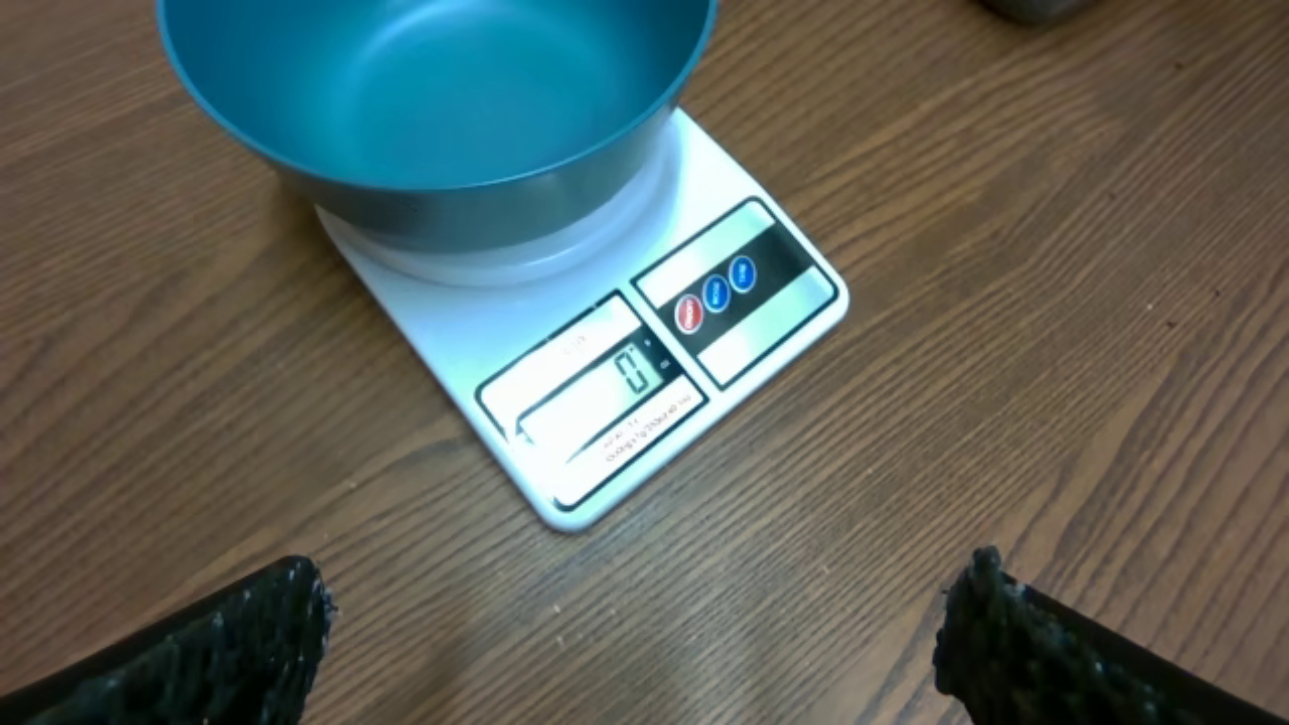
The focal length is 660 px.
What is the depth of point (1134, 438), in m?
0.266
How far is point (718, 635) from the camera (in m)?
0.228
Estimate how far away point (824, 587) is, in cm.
23.6
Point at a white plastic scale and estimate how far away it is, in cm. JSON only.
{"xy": [597, 335], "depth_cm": 24.5}
